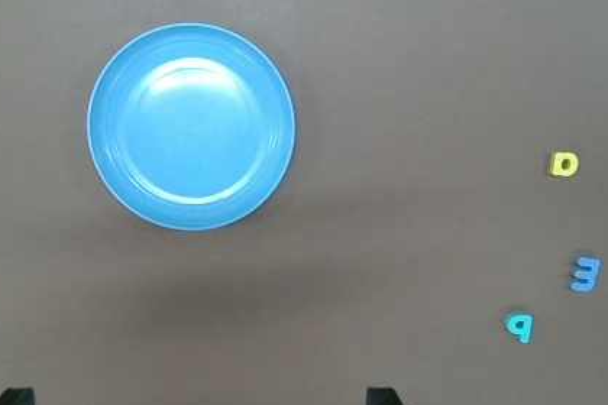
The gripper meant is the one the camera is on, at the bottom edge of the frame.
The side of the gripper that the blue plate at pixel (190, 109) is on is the left.
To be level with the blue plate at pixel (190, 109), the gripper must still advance 15.6 inches.
